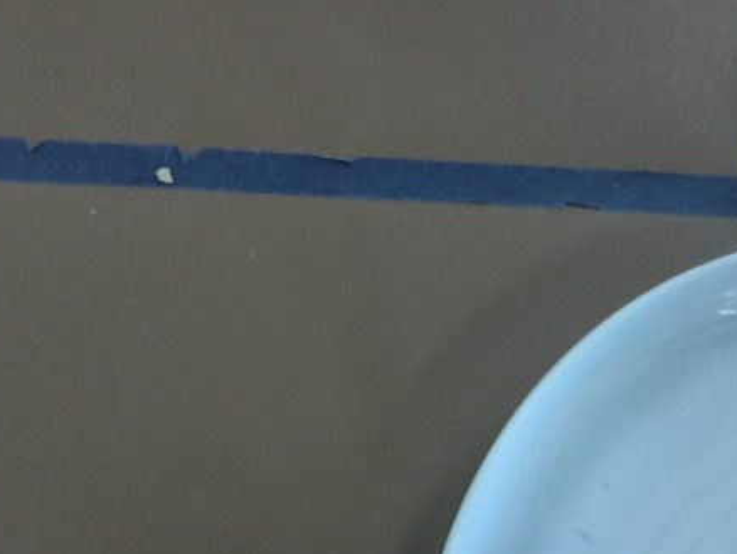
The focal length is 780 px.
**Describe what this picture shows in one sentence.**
A brown surface with a worn strip of dark blue tape running across it and part of a glossy, pale bluish-white dish in the lower right corner.

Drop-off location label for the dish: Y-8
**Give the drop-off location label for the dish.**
Y-8

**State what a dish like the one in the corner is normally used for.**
It is normally used for holding or serving food.

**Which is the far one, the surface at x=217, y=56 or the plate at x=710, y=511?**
the surface at x=217, y=56

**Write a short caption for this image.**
Pale dish beside blue tape

